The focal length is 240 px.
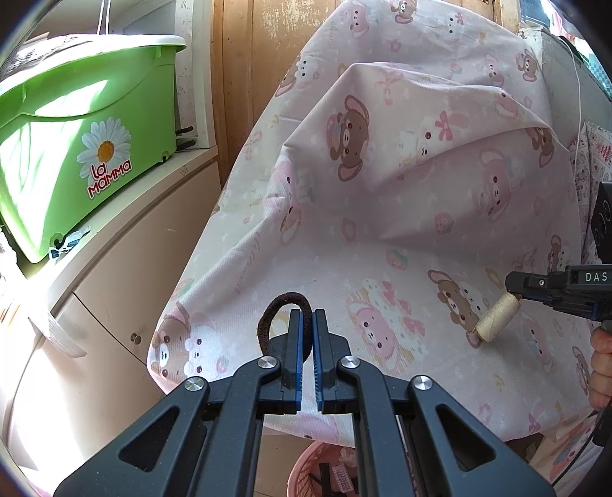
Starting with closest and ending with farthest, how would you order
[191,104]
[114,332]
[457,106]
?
[457,106] < [114,332] < [191,104]

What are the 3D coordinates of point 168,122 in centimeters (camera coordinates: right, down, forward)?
(-28.2, -27.5, 36.8)

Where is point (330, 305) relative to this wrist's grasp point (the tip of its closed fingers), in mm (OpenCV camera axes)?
(23, 9, 70)

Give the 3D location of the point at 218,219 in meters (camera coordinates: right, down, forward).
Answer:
(-0.108, -0.045, 0.280)

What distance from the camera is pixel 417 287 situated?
216 millimetres

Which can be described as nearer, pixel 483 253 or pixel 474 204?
pixel 474 204

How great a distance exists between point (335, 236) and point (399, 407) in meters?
0.205

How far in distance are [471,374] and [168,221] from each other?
0.501 meters

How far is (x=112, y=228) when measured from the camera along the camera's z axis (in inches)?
10.31

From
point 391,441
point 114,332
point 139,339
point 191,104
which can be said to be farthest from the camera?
point 191,104

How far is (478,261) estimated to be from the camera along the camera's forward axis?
0.244 metres

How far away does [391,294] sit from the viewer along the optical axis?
0.689ft

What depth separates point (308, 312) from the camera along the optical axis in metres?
0.122

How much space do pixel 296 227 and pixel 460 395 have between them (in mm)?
221

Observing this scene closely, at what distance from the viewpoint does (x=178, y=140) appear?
0.449 m

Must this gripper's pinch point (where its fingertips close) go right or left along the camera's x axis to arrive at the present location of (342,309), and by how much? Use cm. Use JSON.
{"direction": "right", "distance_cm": 3.2}

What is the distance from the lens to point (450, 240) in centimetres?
24.3

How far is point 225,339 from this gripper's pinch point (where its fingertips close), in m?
0.080

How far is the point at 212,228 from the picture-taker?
0.270 meters

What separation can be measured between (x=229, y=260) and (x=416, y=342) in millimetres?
168

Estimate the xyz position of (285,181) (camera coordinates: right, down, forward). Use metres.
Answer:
(-0.018, -0.070, 0.214)

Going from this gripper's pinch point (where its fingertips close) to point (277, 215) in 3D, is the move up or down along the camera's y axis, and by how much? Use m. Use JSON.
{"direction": "up", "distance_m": 0.070}

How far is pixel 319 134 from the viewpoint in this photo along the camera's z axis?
0.739 ft

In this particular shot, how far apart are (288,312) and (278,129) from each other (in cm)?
22.6

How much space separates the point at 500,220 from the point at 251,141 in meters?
0.346

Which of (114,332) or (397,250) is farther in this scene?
(114,332)

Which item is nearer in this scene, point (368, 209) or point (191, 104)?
point (368, 209)
